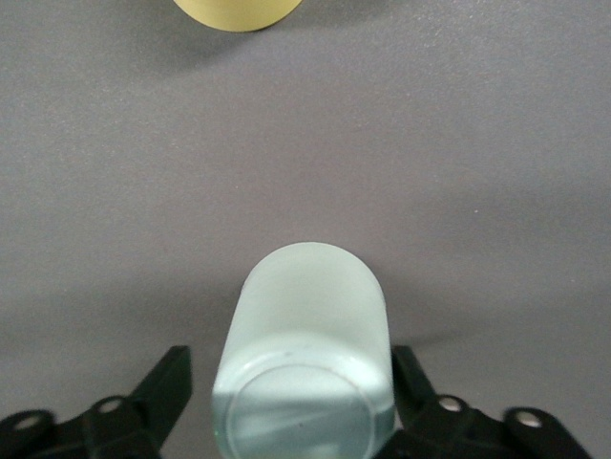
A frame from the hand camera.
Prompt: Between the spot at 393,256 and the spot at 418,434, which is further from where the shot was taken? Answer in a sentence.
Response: Of the spot at 418,434 and the spot at 393,256, the more remote from the camera is the spot at 393,256.

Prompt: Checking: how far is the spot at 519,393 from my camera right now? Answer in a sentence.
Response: The distance between the lens and the spot at 519,393 is 0.195 m.

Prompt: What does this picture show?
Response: A pale, translucent cup-like object sits between two black gripper fingers on a grey surface, with part of a yellow object at the top edge.

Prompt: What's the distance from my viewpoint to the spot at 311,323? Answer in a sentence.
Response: Looking through the camera, the spot at 311,323 is about 0.119 m away.

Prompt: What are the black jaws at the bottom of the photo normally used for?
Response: Gripping and holding objects

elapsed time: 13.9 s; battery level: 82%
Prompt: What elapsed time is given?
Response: 13.9 s

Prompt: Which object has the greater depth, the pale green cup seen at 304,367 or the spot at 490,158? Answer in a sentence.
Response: Of the pale green cup seen at 304,367 and the spot at 490,158, the one farther from the camera is the spot at 490,158.

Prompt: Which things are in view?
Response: A pale cup-like object, part of a yellow object, two black gripper fingers and a grey surface.

